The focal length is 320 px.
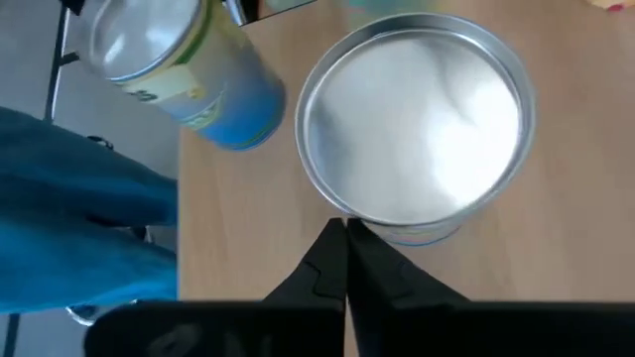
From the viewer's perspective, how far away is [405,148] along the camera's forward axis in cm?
10.9

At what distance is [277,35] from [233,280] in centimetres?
17.1

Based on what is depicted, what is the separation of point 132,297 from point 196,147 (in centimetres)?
71.7

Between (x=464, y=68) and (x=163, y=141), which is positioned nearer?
(x=464, y=68)

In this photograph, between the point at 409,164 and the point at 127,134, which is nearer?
the point at 409,164

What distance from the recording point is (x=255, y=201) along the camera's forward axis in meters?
0.20

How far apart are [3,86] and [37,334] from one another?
1.48 m

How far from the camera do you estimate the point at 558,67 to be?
1.017 feet

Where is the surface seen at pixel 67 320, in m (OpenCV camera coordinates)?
(-1.005, 0.586, 1.275)

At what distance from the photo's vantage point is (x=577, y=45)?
310 mm

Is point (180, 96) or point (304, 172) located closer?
point (180, 96)

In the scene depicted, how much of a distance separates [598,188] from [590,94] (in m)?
0.09

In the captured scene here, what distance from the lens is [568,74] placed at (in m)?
0.31

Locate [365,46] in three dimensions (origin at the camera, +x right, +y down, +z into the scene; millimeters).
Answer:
(18, -48, 117)

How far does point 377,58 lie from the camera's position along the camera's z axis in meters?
0.12

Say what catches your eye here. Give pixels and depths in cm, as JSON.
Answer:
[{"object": "silver-topped can", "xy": [412, 130], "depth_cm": 10.9}]

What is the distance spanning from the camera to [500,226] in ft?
0.95

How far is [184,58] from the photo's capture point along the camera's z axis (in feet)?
0.45
